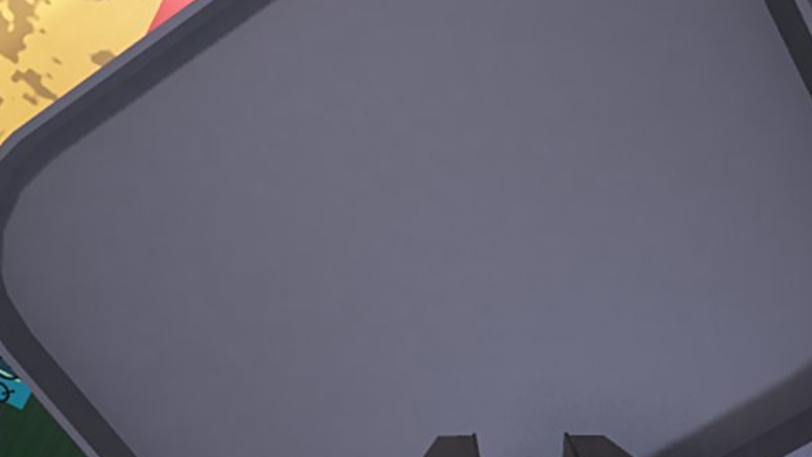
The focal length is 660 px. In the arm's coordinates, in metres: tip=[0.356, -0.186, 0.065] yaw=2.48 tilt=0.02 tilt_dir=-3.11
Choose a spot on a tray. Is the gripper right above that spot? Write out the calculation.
Tray: at (434, 238)
Going straight down, the gripper lands at: (461, 271)
Error right in the image ≈ -0.009 m
Error up in the image ≈ 0.012 m
Image right, in the arm's axes = (cos(yaw), sin(yaw)) = (cos(2.48), sin(2.48)) = (-0.789, 0.614)
Image up, in the arm's axes = (-sin(yaw), cos(yaw)) = (-0.614, -0.789)
Move = error right * image right + error up * image up = -0.009 * (-0.789, 0.614) + 0.012 * (-0.614, -0.789) = (0.000, -0.015) m
New position = tip + move = (0.356, -0.186) + (0.000, -0.015) = (0.356, -0.201) m
Distance to move = sqrt(0.000^2 + (-0.015)^2) = 0.015 m
Lined up (within 0.02 m)? 0.015 < 0.02, so yes
